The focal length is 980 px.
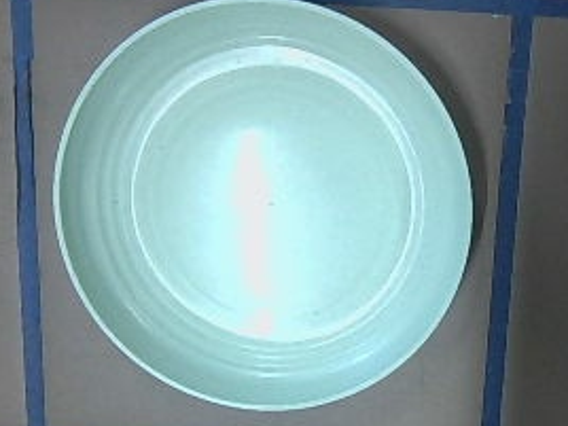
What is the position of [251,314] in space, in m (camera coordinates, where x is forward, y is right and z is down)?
(0.504, -0.016, 0.052)

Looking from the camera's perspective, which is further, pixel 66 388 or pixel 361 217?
pixel 66 388

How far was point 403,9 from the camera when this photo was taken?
0.477m

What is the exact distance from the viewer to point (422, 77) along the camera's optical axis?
1.543ft

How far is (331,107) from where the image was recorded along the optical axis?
48.5cm

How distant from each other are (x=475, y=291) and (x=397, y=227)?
0.169 ft

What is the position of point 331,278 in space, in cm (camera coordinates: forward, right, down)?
(49.5, 2.4, 3.3)

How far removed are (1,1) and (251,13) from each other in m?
0.124

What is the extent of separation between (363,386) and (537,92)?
17.0cm

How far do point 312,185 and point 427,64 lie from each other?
0.268 ft

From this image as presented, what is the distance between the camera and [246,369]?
19.87 inches

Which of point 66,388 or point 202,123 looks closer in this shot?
point 202,123

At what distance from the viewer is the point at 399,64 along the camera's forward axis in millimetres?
472

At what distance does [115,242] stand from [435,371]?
17.4 centimetres

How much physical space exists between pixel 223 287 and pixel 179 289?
2.2 cm

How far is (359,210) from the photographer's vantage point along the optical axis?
0.489 metres

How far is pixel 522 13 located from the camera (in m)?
0.468

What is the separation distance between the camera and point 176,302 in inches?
20.02

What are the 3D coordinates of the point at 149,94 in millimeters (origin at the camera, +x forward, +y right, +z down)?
(497, -64, -57)

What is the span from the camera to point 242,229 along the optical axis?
1.640 ft

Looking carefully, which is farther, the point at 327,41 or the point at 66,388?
the point at 66,388
